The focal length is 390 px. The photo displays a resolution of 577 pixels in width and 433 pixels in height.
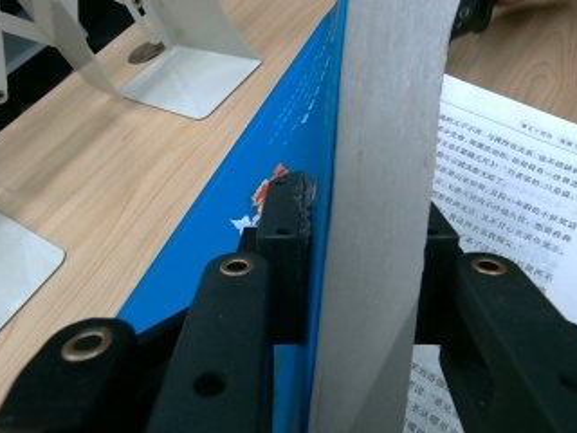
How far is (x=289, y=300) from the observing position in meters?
0.083

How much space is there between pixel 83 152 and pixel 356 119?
1.147 feet

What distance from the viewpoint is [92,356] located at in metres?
0.059

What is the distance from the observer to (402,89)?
0.235ft

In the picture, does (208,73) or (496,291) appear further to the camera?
(208,73)

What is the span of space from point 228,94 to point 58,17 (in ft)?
0.497

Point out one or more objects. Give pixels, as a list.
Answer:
- printed page (529, 170)
- blue cover (276, 154)

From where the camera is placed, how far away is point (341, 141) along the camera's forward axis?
73 millimetres

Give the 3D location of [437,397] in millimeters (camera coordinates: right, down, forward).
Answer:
(62, 76, 159)

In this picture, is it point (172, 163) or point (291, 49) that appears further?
point (291, 49)

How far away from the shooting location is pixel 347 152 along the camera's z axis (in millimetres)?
73

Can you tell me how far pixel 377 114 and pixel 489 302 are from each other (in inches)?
1.51

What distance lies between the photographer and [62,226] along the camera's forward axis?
30.5 cm

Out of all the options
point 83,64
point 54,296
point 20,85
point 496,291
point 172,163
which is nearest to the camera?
point 496,291

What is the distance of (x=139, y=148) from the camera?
0.336 meters

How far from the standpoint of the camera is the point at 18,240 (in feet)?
1.008

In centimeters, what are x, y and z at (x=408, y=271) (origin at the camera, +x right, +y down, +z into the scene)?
(2.3, 1.1, 7.3)

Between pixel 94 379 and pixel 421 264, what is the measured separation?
57 millimetres
